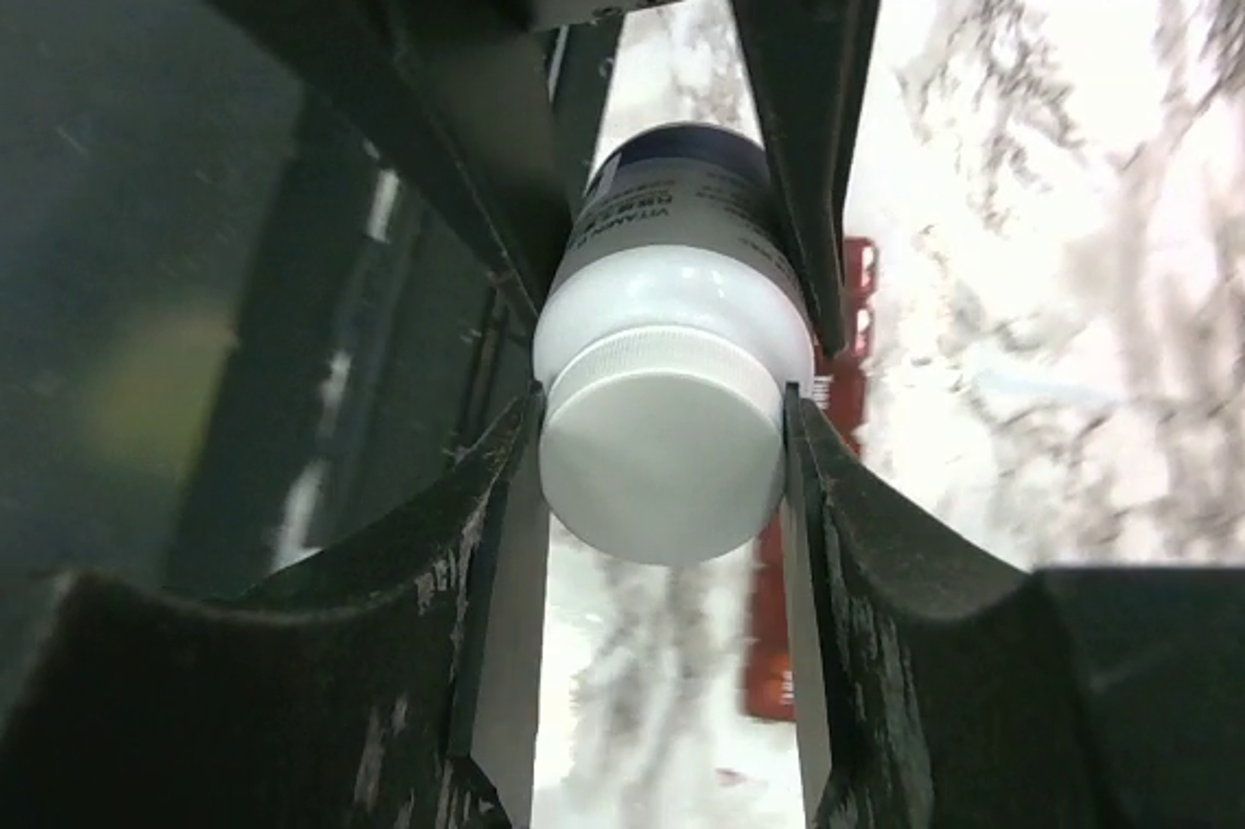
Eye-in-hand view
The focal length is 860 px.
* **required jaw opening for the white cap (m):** 0.04
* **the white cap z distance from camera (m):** 0.13
